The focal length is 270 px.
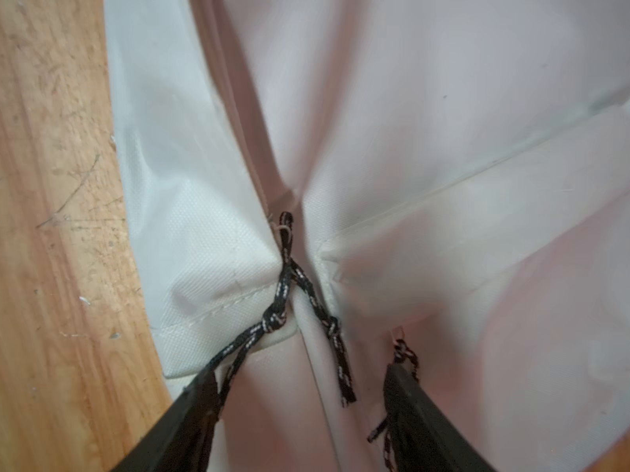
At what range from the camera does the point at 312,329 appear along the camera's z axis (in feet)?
0.394

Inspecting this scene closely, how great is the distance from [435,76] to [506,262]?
0.091 metres

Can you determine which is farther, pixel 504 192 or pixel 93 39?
pixel 504 192

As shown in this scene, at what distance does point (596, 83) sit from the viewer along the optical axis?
5.59 inches

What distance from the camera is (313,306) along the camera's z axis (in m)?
0.119

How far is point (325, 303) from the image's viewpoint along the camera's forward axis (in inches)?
5.05

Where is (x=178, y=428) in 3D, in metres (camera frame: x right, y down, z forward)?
(-0.034, 0.045, 0.066)

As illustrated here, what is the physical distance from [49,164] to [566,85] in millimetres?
240

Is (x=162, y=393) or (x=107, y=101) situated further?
(x=162, y=393)

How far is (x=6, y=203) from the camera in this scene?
98mm

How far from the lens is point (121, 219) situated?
0.110 m

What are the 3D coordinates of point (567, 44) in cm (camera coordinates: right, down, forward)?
(12.4, -8.8, 13.4)

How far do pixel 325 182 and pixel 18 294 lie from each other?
0.442 feet

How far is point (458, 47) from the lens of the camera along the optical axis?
121mm

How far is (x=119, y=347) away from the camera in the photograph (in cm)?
11.7

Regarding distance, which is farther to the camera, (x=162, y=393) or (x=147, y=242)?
(x=162, y=393)

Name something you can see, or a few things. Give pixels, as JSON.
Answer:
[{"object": "black zipper cords", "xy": [284, 286]}]

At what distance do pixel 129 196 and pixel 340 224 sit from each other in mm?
90
